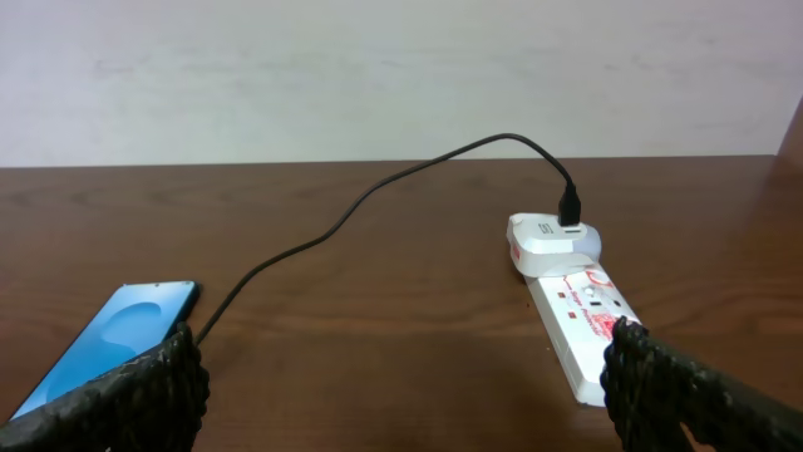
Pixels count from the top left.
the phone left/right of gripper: Left
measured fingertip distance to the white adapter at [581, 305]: 26 centimeters
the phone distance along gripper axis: 21 centimeters
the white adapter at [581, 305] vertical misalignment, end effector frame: 11 centimeters down
